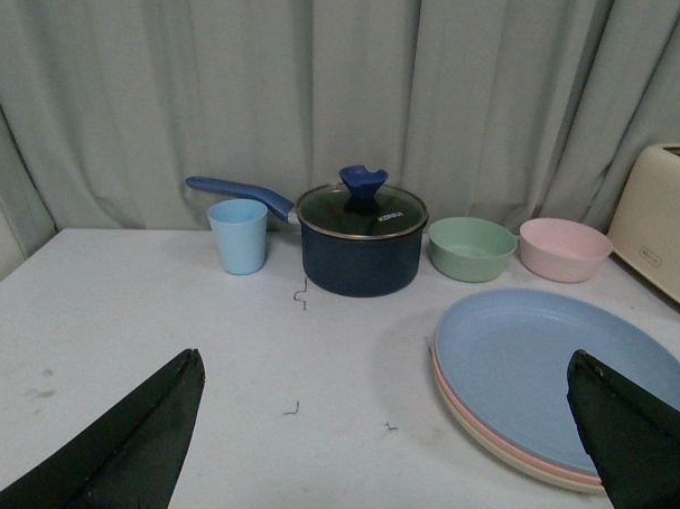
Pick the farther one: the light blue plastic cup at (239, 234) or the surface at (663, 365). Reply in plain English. When the light blue plastic cup at (239, 234) and the surface at (663, 365) are compared by camera distance, the farther is the light blue plastic cup at (239, 234).
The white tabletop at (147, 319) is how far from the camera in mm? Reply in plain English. From where the picture was taken, the white tabletop at (147, 319) is about 518 mm away.
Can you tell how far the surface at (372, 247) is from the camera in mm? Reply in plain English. The depth of the surface at (372, 247) is 512 mm.
